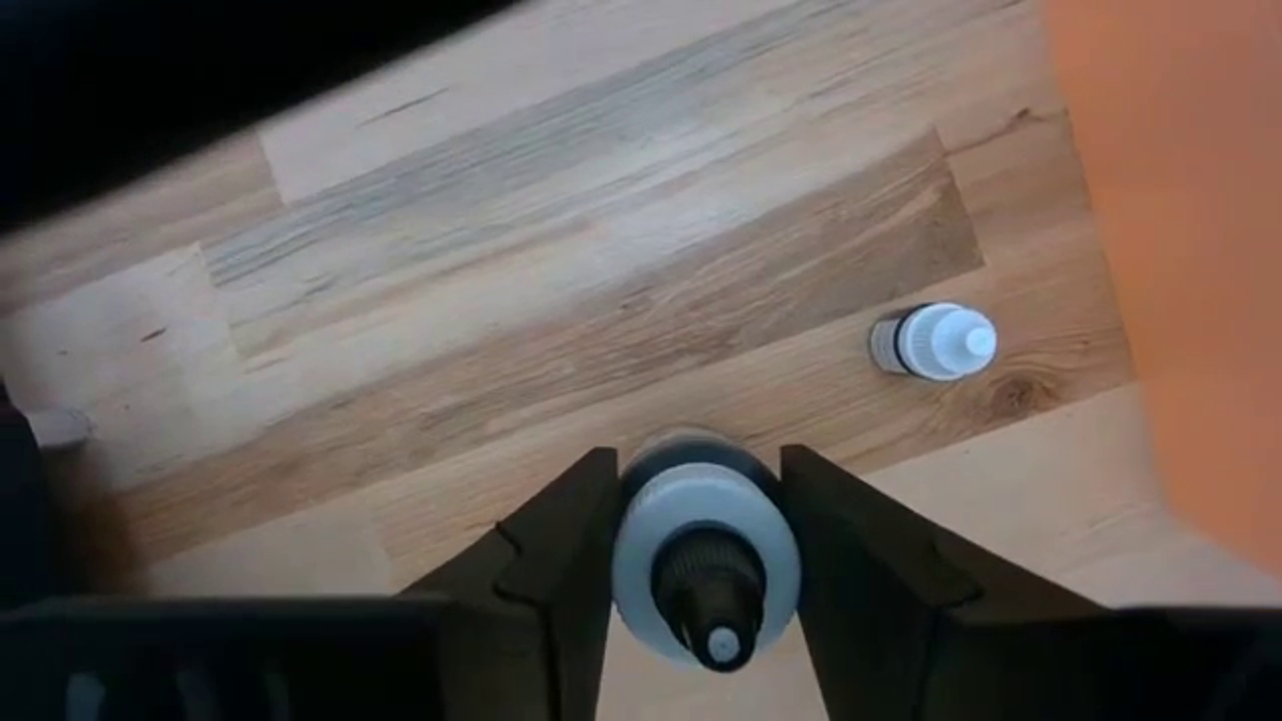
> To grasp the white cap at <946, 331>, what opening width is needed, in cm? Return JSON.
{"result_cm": 2.3}
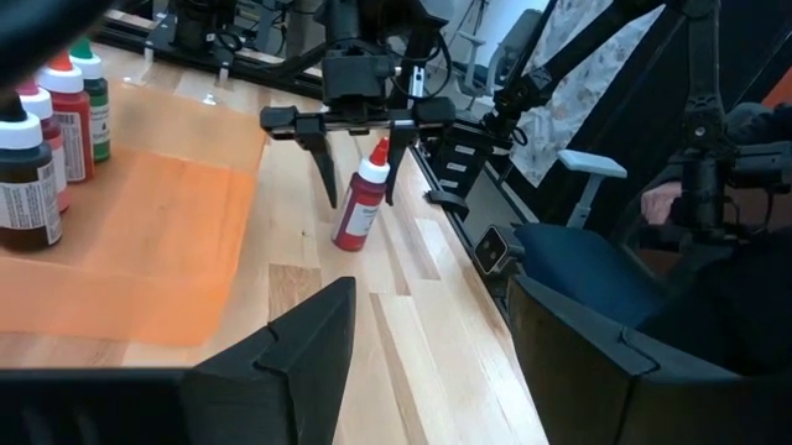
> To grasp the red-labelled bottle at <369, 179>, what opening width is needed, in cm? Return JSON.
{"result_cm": 3.3}
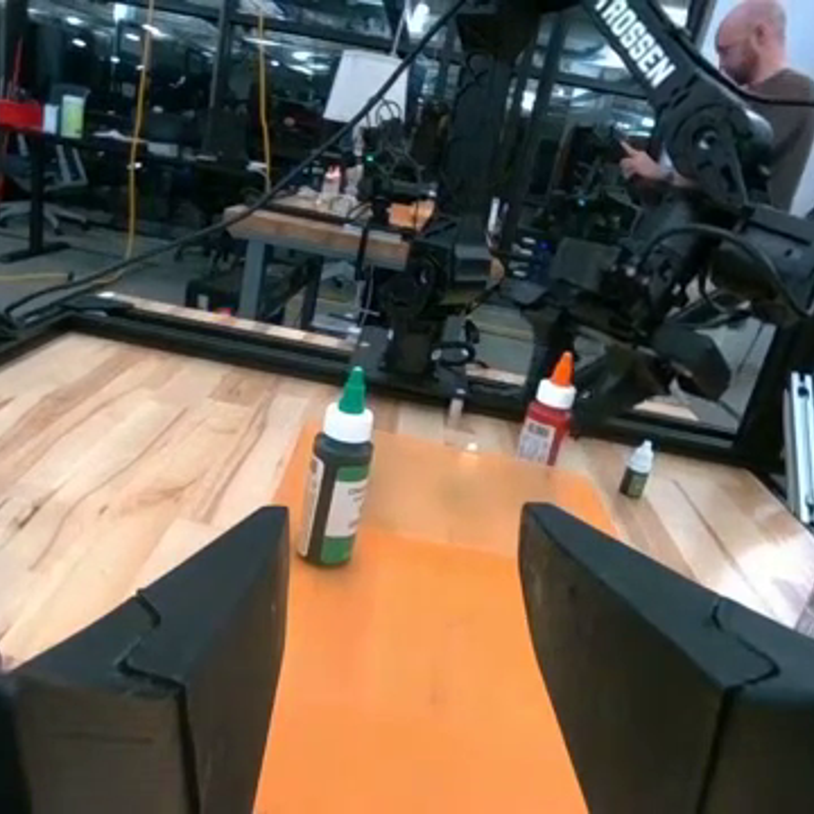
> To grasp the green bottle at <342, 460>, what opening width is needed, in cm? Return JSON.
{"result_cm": 3.3}
